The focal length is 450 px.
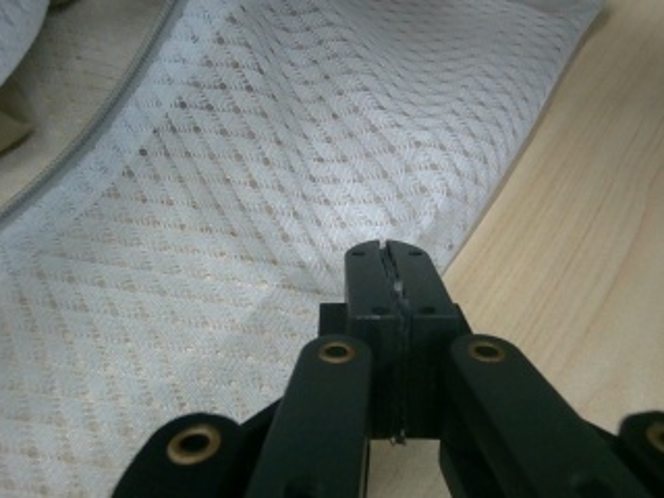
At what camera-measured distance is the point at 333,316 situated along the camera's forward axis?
0.091m

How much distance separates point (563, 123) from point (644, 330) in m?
0.075

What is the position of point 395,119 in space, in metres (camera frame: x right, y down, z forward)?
(0.020, -0.041, 0.143)

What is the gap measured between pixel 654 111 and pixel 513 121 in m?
0.058

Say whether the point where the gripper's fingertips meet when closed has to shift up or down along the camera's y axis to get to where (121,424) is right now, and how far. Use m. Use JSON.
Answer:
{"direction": "down", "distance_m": 0.033}

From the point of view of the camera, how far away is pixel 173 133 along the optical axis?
0.140 m

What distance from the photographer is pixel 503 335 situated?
0.116 meters

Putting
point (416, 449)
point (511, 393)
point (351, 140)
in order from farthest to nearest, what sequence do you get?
point (351, 140)
point (416, 449)
point (511, 393)

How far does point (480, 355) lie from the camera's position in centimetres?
6.7

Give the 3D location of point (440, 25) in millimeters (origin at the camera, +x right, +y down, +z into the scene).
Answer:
(43, -88, 175)

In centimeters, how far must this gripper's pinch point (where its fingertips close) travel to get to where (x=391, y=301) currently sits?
3.3

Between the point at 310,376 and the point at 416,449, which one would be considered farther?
the point at 416,449

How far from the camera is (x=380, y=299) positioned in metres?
0.081

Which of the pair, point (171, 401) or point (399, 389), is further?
point (171, 401)

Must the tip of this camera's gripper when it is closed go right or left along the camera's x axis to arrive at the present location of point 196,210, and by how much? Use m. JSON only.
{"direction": "left", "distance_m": 0.053}

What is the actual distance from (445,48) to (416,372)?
13.7 cm

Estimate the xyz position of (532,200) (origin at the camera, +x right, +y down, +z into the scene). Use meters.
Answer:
(0.062, -0.015, 0.138)

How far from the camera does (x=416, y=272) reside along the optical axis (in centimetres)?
8.9

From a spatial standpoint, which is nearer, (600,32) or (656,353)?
(656,353)

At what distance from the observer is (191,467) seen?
0.052m

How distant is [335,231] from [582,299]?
0.072m

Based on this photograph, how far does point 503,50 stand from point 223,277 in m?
0.134

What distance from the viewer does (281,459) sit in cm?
5.1

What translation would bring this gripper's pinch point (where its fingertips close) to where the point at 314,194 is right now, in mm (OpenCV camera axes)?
(-19, -24, 24)

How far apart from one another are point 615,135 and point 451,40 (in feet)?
0.227

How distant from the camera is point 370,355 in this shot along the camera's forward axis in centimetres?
6.8

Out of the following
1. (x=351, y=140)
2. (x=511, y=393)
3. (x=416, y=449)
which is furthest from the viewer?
(x=351, y=140)
